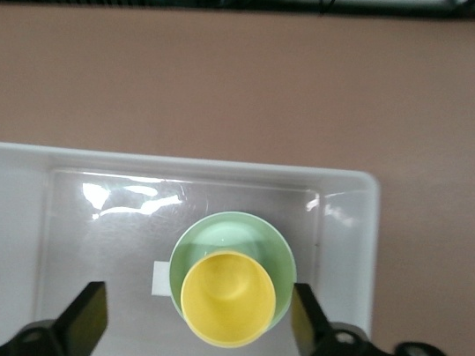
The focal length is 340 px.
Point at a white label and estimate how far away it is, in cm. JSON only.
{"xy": [160, 279], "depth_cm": 36.1}
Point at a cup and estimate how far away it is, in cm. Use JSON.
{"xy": [228, 299], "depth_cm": 34.4}
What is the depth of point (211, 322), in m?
0.298
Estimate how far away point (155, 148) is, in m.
0.367
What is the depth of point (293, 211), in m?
0.367
